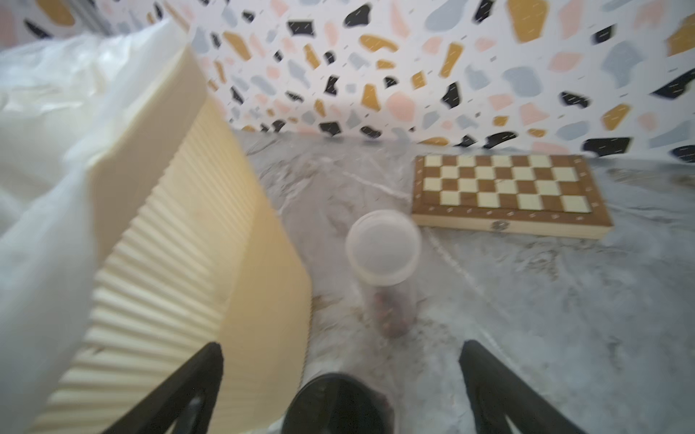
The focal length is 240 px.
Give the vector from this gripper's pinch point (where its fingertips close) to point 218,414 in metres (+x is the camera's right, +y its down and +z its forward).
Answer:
(-0.089, 0.082, 0.078)

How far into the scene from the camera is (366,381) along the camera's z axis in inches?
11.32

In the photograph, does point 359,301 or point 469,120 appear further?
point 469,120

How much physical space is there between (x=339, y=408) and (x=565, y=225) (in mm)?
340

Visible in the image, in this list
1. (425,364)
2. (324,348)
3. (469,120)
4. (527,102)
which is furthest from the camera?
(469,120)

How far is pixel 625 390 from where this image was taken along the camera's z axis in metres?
0.239

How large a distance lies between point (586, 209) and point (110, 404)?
1.558ft

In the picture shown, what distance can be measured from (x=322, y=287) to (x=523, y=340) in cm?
25.4

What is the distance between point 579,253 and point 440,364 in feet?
0.751

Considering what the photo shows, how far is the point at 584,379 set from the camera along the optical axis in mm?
249

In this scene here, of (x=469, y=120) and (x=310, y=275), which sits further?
(x=469, y=120)

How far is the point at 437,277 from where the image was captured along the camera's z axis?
0.336 metres

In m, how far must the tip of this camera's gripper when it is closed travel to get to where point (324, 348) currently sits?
0.249

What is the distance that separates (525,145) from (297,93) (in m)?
0.464

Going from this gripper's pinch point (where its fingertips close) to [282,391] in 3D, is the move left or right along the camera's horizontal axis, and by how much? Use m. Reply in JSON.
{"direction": "left", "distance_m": 0.068}

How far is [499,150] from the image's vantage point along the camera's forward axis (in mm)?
463

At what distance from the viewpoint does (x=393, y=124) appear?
51.2 cm

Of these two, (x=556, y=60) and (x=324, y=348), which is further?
(x=556, y=60)

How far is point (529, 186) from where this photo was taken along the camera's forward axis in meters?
0.351

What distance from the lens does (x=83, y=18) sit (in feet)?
1.813

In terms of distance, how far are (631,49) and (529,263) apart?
27.9 cm

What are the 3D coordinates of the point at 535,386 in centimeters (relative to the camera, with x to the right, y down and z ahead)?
(20.2, 16.6, 25.4)

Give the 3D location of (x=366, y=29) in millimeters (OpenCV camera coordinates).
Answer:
(40, -285, 399)

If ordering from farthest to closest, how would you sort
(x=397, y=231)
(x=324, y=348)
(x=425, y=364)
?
(x=324, y=348)
(x=425, y=364)
(x=397, y=231)

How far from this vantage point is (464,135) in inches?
18.59

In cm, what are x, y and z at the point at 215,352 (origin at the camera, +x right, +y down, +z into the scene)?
(-4.7, 4.8, 9.1)

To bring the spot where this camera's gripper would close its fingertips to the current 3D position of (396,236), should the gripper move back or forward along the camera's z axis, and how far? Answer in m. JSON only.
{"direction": "forward", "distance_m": 0.091}
